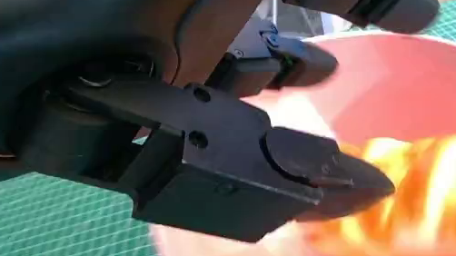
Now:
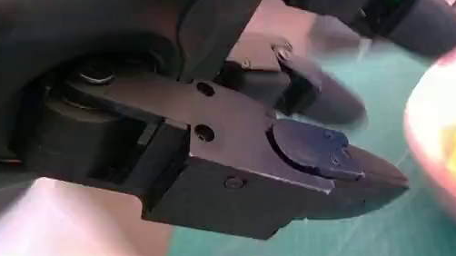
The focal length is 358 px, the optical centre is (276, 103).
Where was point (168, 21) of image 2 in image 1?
on the gripper
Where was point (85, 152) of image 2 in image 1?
on the gripper
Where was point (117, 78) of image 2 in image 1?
on the gripper
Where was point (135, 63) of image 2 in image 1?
on the gripper
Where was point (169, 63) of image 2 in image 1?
on the gripper
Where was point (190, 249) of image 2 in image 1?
out of view
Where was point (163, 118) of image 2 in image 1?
on the gripper
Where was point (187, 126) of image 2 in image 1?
on the gripper
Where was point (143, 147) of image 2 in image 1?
on the gripper
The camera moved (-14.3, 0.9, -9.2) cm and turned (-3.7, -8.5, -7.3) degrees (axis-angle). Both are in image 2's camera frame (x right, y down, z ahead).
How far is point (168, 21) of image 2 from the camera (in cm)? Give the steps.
In image 1: it moves with the camera, so can't triangulate
Depth: about 6.5 cm
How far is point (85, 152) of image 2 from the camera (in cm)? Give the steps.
In image 1: it moves with the camera, so can't triangulate
Depth: about 6.2 cm
